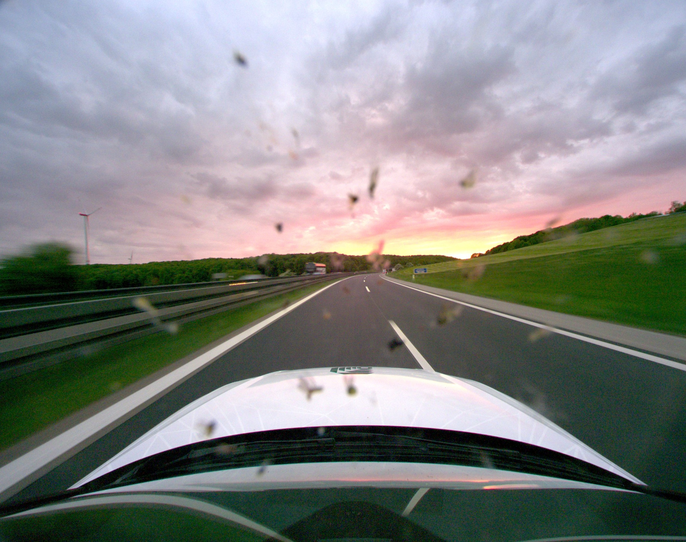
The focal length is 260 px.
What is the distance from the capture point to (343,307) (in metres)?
10.6

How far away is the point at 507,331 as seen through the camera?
245 inches

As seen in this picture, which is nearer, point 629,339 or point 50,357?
point 50,357

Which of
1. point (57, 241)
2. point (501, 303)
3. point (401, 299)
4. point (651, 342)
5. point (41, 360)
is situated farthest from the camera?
point (57, 241)

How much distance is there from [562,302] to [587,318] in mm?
2706

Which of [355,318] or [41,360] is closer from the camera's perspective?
[41,360]

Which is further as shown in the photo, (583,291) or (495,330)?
(583,291)

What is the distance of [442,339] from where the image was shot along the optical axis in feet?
18.3

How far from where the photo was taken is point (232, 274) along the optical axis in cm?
4637

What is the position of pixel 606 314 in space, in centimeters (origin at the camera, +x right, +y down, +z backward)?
(793, 137, -786)

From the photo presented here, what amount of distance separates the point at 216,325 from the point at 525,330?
788 cm

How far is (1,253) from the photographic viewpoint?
16289 mm

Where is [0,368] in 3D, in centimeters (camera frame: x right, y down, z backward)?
(-364, 102, -269)

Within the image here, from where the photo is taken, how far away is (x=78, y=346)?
11.4 ft

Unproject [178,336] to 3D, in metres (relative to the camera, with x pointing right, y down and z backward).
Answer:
(-3.79, 1.47, -5.73)

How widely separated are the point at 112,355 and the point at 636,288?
22421 mm

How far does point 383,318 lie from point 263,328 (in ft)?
12.0

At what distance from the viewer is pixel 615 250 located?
163 feet

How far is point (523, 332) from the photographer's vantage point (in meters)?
6.08

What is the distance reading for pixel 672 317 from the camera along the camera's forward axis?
7022 millimetres

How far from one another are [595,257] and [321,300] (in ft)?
167

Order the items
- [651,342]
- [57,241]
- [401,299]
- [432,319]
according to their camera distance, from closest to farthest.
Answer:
[651,342] → [432,319] → [401,299] → [57,241]

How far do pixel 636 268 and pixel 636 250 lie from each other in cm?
3254
